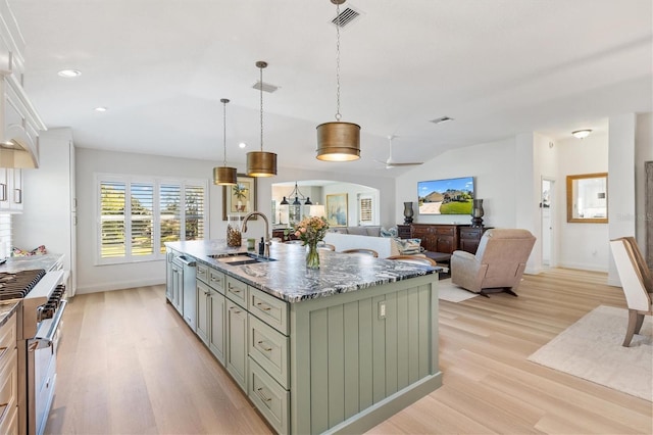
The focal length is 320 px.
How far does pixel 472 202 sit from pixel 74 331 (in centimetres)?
736

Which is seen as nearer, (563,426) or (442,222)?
(563,426)

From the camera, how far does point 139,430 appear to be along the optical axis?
77.1 inches

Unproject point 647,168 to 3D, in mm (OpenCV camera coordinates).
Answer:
(5047, -762, 5051)

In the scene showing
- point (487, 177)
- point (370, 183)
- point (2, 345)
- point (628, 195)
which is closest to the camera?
point (2, 345)

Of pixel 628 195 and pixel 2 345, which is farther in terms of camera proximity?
pixel 628 195

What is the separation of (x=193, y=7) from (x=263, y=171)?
1342 mm

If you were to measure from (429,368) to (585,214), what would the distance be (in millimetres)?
6554

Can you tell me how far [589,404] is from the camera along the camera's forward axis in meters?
2.14

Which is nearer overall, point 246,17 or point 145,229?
point 246,17

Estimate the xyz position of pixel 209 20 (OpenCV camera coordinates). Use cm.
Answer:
(-91, -153, 250)

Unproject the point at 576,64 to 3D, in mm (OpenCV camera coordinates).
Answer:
(2602, -1585, 3336)

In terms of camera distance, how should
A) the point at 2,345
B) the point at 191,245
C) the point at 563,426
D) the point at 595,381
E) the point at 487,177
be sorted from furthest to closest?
the point at 487,177
the point at 191,245
the point at 595,381
the point at 563,426
the point at 2,345

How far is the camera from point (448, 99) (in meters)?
4.38

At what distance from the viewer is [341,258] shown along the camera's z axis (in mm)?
2883

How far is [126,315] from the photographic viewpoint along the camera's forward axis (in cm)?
420

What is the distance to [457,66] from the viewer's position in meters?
3.34

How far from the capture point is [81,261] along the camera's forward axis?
5.38m

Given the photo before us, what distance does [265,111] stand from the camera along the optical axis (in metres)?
5.01

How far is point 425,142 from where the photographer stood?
709 cm

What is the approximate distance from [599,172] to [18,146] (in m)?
8.68

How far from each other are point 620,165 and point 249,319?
6247mm

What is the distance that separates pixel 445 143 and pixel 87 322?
7.12m
